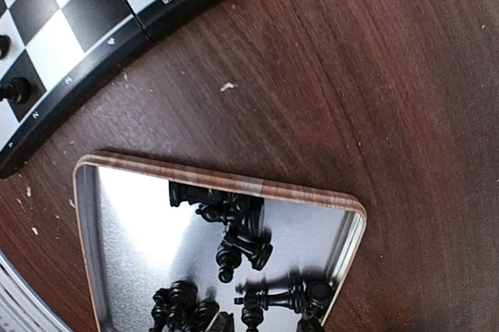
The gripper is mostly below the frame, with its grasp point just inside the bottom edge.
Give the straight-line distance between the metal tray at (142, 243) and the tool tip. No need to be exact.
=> ~11 cm.
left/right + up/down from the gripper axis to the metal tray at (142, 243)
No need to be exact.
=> Left 8 cm; down 2 cm.
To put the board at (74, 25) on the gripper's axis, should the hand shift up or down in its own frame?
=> Up.
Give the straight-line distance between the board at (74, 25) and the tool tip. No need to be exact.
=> ~16 cm.
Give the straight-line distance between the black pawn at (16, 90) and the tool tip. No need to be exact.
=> ~17 cm.
